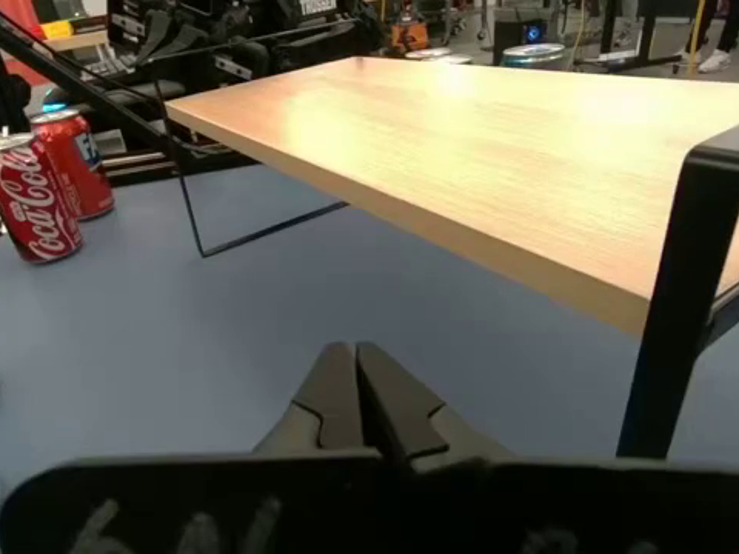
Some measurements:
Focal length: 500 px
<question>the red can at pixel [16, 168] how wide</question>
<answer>63 mm</answer>
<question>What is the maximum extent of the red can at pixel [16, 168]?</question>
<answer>134 mm</answer>
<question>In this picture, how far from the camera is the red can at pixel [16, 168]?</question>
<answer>488 mm</answer>
